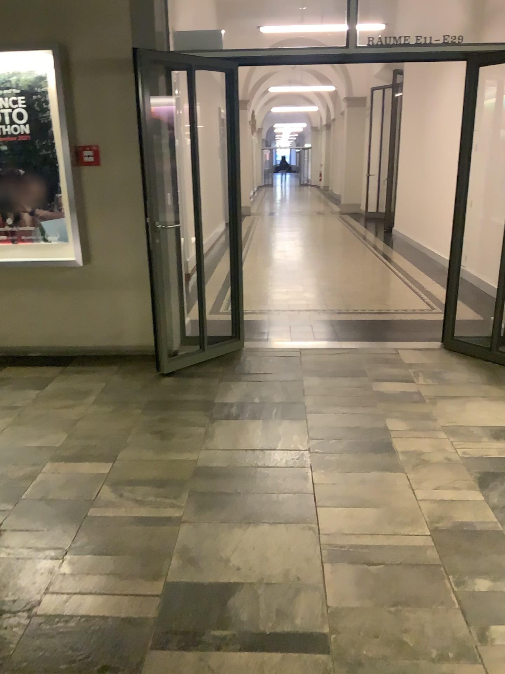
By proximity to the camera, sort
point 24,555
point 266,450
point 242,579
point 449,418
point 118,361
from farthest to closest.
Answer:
1. point 118,361
2. point 449,418
3. point 266,450
4. point 24,555
5. point 242,579

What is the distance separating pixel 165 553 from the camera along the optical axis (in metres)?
2.19

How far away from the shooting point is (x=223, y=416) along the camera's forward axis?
11.0 ft

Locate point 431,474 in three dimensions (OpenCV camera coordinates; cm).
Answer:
(87, 69, 270)

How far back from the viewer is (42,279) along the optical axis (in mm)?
4324

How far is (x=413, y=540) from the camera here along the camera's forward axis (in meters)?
2.24

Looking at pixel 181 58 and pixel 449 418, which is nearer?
pixel 449 418

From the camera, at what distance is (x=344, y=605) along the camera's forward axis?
6.31 feet

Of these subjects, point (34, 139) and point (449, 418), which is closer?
point (449, 418)

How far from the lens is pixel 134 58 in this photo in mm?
3852

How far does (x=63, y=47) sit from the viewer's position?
3832 mm

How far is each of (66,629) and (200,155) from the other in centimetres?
349

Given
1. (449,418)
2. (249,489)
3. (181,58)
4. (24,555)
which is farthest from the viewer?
(181,58)

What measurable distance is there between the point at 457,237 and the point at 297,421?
6.54 feet

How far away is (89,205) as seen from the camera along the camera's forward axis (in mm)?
4137

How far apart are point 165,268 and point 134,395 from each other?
110 cm

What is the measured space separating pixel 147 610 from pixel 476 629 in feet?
3.58

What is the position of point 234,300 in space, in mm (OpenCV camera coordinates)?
(-137, -233, 4438)

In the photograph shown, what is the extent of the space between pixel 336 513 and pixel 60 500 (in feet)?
4.07

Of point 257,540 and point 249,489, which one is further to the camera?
point 249,489

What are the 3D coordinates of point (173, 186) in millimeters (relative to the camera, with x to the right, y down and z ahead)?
(-634, -1161, 4562)

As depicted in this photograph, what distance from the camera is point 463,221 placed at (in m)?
4.16

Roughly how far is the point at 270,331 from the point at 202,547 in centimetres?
275
